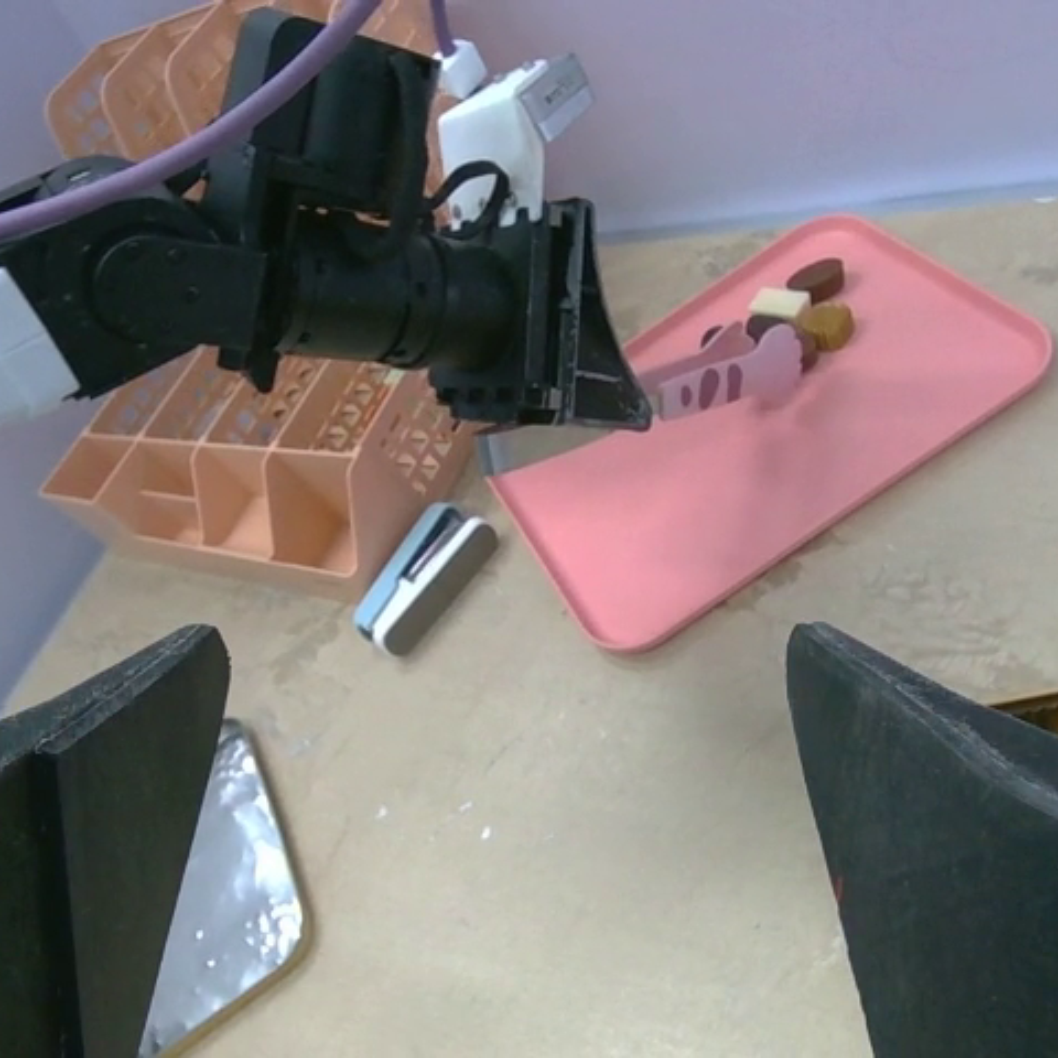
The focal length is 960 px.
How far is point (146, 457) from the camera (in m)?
0.733
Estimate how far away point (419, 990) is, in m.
0.477
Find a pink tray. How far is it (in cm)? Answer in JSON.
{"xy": [662, 516], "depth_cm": 57.8}
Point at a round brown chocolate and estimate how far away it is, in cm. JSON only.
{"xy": [816, 281], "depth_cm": 61.3}
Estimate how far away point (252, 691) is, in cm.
65.4
